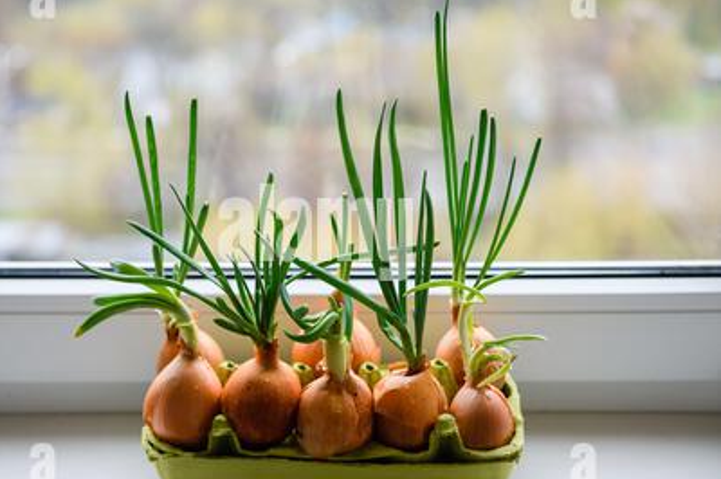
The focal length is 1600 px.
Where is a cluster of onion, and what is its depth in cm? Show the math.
Position in the image: (334, 328)
Edge pixels: (78, 332), (518, 271)
Apparent span = sqrt((518 - 78)^2 + (332 - 271)^2) = 444 px
Real span ≈ 30.1 cm
Distance from the camera = focal length * real span / apparent span = 1600 * 30.1 / 444 = 108.5 cm
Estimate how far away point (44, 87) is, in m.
1.244
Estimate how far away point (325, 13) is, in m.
1.233
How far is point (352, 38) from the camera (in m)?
1.238
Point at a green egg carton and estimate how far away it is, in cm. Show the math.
Position in the image: (339, 470)
Edge pixels: (155, 467), (520, 456)
Apparent span = sqrt((520 - 155)^2 + (467 - 456)^2) = 365 px
Real span ≈ 24.8 cm
Distance from the camera = focal length * real span / apparent span = 1600 * 24.8 / 365 = 108.7 cm
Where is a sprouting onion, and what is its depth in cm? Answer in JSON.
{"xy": [471, 198], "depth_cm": 110.1}
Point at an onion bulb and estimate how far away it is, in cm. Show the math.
Position in the image: (334, 407)
Edge pixels: (328, 456), (345, 339)
Apparent span = sqrt((345 - 328)^2 + (456 - 339)^2) = 118 px
Real span ≈ 8.0 cm
Distance from the camera = focal length * real span / apparent span = 1600 * 8.0 / 118 = 108.5 cm
